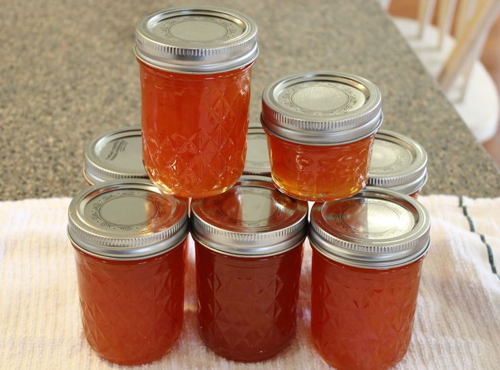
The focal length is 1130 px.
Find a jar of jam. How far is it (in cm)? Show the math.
Location: (195, 96)
Endpoints: (193, 197), (198, 7)
Apparent size = √((198 − 193)² + (197 − 7)²) = 190 px
Actual size ≈ 11.3 cm
Distance from the camera = focal length × actual size ÷ apparent size = 1130 × 11.3 ÷ 190 = 67.2 cm
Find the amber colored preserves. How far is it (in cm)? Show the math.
Location: (129, 267)
Endpoints: (123, 179), (136, 364)
Apparent size = √((136 − 123)² + (364 − 179)²) = 185 px
Actual size ≈ 11.4 cm
Distance from the camera = focal length × actual size ÷ apparent size = 1130 × 11.4 ÷ 185 = 69.6 cm
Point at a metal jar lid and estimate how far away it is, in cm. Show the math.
Location: (196, 40)
Endpoints: (135, 39), (256, 40)
Apparent size = √((256 − 135)² + (40 − 39)²) = 121 px
Actual size ≈ 7.1 cm
Distance from the camera = focal length × actual size ÷ apparent size = 1130 × 7.1 ÷ 121 = 66.3 cm
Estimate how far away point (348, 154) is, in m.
0.686
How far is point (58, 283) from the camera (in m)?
0.776
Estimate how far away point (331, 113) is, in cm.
68.8
